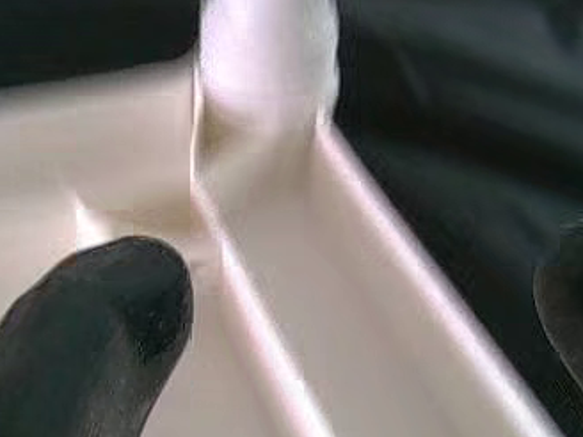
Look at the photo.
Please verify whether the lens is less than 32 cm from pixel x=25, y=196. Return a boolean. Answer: true
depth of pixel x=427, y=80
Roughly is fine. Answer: 34 cm
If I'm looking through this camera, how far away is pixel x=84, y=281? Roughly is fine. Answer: 8 cm
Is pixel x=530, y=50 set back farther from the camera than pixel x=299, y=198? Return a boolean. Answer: true
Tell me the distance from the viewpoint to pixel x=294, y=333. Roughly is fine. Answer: 21 cm
